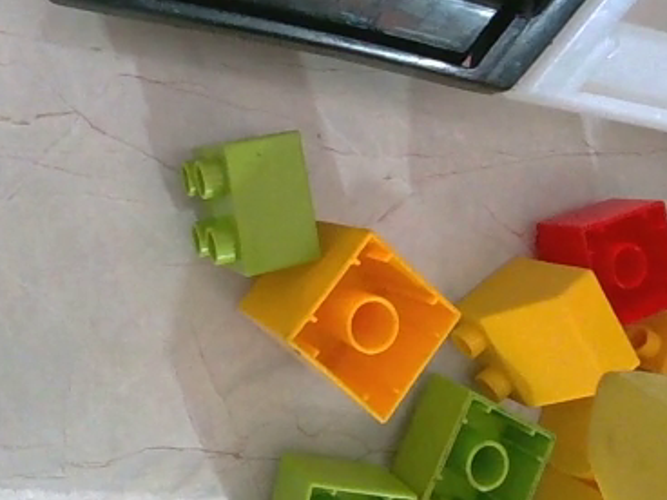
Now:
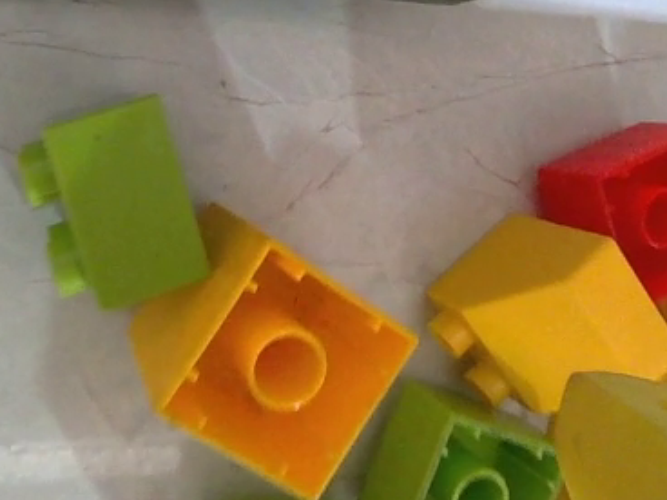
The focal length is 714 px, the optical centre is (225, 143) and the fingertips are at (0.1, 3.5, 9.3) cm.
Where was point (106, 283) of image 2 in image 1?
[252, 255]
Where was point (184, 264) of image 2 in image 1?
[306, 247]
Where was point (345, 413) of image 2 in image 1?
[407, 363]
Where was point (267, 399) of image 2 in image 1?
[358, 344]
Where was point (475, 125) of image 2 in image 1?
[492, 188]
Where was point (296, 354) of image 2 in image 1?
[379, 315]
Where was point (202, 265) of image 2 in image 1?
[316, 250]
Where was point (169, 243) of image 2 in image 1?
[298, 231]
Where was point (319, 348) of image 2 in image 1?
[395, 313]
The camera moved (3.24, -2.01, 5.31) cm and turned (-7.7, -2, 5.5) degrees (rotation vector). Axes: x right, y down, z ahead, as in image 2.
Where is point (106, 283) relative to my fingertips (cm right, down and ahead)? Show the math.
Same point in image 1: (252, 255)
Lens distortion: small
Without the rotation = (252, 255) rotated by (7.7, 2, -5.5) degrees = (282, 154)
Parallax in x = 282 - 106 = 176 px
Pixels from centre = 282 - 225 = 57 px
Depth = (focal length * move right - pixels from centre * move ahead) / parallax = (714 * 3.24 - 57 * 5.31) / 176 = (2313.36 - 302.67) / 176 = 2010.69 / 176 = 11.4 cm
Right of the camera = (x - centre x) * depth / focal length = (106 - 225) * 11.4 / 714 = -1.9 cm
Down from the camera = (y - centre y) * depth / focal length = (283 - 143) * 11.4 / 714 = 2.2 cm
Offset = (right, down, depth) - fingertips = (-1.9, 2.2, 11.4) - (0.1, 3.5, 9.3) = (-2.0, -1.3, 2.1) cm
Between the fingers? no
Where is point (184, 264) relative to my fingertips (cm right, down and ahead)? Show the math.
Same point in image 1: (306, 247)
Lens distortion: small
Without the rotation = (306, 247) rotated by (7.7, 2, -5.5) degrees = (335, 141)
Parallax in x = 335 - 184 = 151 px
Pixels from centre = 335 - 225 = 110 px
Depth = (focal length * move right - pixels from centre * move ahead) / parallax = (714 * 3.24 - 110 * 5.31) / 151 = (2313.36 - 584.1) / 151 = 1729.26 / 151 = 11.5 cm
Right of the camera = (x - centre x) * depth / focal length = (184 - 225) * 11.5 / 714 = -0.7 cm
Down from the camera = (y - centre y) * depth / focal length = (264 - 143) * 11.5 / 714 = 1.9 cm
Offset = (right, down, depth) - fingertips = (-0.7, 1.9, 11.5) - (0.1, 3.5, 9.3) = (-0.8, -1.6, 2.2) cm
Between the fingers? no
